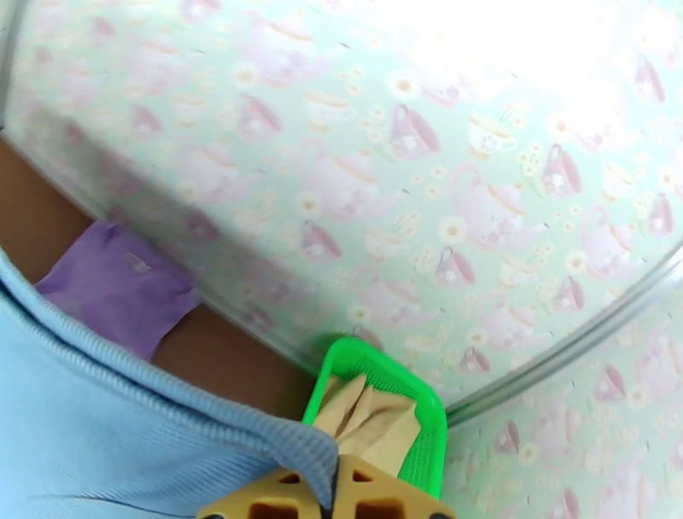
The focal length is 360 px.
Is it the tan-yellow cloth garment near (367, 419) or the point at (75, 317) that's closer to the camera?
That's the point at (75, 317).
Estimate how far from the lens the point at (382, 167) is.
Roughly 41.0 cm from the viewpoint.
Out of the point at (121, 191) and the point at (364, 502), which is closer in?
Looks like the point at (364, 502).
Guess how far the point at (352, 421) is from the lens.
Depth: 53.1 cm.
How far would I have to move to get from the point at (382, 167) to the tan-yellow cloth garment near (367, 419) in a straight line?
38.7 cm or so.
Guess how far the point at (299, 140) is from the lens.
It's 41.3 cm away.
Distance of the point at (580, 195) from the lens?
I'd estimate 35.1 cm.
